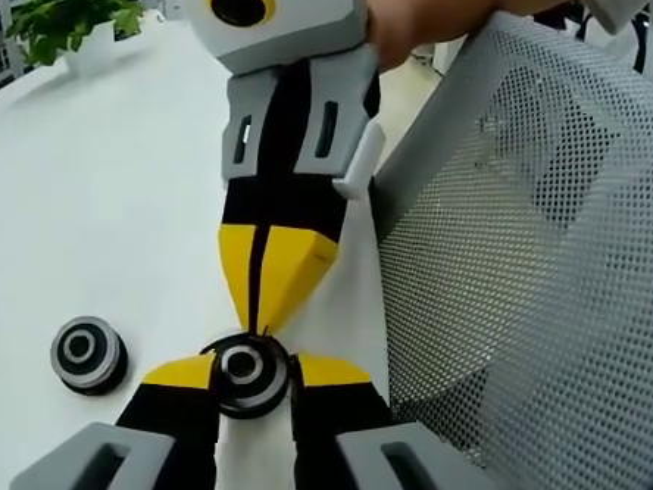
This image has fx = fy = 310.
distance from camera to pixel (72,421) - 101 mm
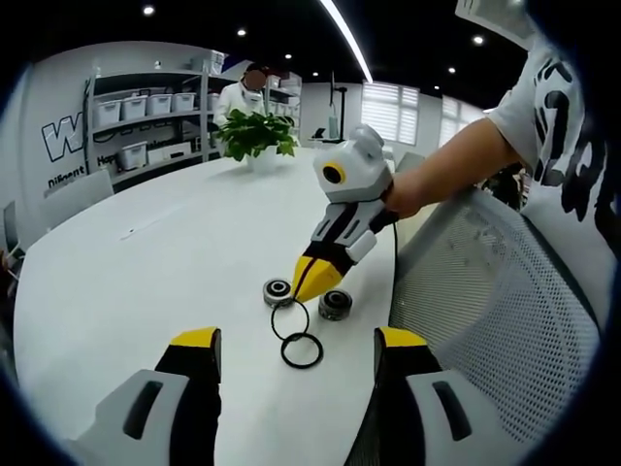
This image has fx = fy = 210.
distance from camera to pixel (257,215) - 497 mm
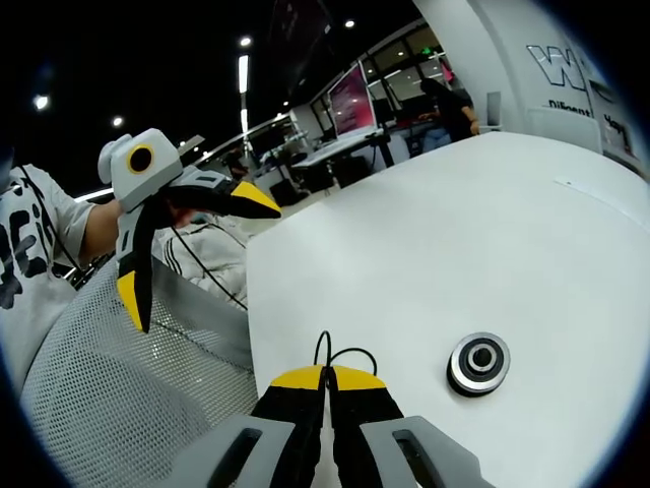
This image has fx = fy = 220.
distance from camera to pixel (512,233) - 185 mm
